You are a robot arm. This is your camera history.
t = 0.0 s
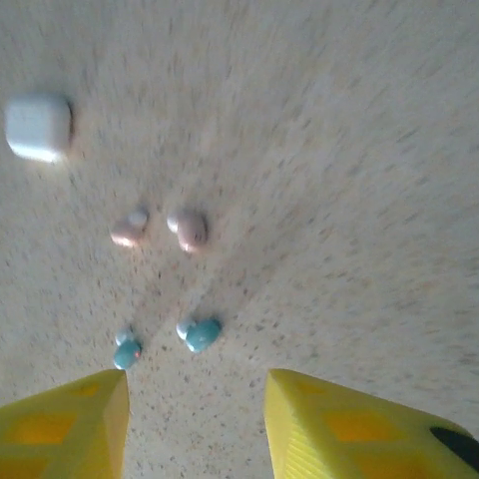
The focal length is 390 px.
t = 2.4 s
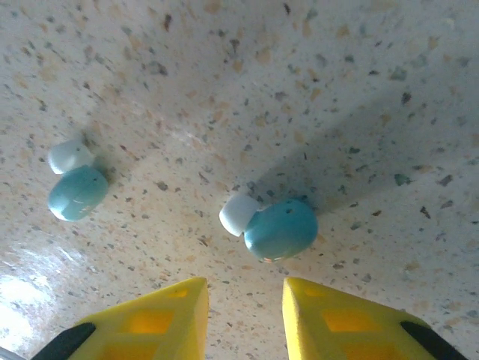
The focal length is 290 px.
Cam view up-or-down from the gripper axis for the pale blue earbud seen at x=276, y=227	up
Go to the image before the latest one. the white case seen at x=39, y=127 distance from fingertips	0.233 m
